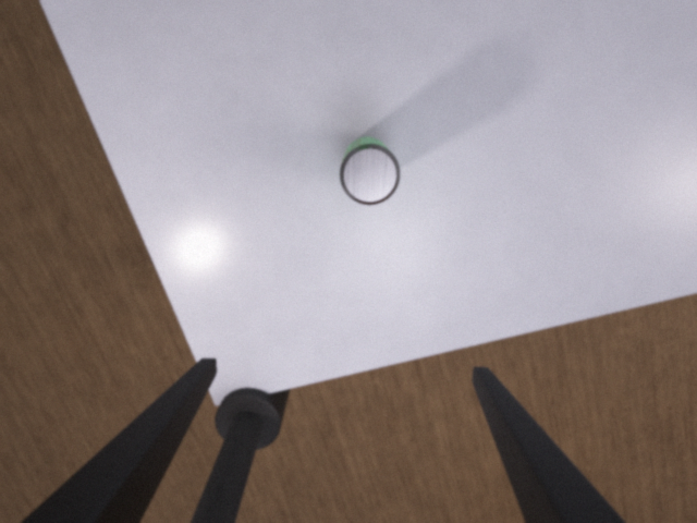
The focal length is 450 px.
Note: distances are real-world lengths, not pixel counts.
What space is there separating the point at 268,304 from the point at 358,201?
0.771 ft

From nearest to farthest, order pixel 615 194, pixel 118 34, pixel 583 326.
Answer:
pixel 118 34
pixel 615 194
pixel 583 326

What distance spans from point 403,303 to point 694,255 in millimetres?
354

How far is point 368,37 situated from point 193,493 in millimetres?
1662

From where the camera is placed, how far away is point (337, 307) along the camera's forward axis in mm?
572

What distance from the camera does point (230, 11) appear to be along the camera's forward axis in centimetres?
47.0

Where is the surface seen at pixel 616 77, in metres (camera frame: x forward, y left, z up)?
(0.482, -0.288, 0.197)

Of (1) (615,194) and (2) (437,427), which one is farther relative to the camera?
(2) (437,427)

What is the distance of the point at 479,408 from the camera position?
147.8cm

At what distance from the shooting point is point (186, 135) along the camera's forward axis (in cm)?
51.0

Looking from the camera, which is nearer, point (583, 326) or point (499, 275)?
point (499, 275)

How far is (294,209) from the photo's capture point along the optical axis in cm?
53.4

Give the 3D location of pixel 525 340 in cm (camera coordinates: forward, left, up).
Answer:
(139.9, -55.1, -24.6)

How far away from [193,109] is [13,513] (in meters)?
1.92

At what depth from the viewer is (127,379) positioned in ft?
4.82

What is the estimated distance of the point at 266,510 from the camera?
1630 millimetres

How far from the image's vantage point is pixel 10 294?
1383 mm
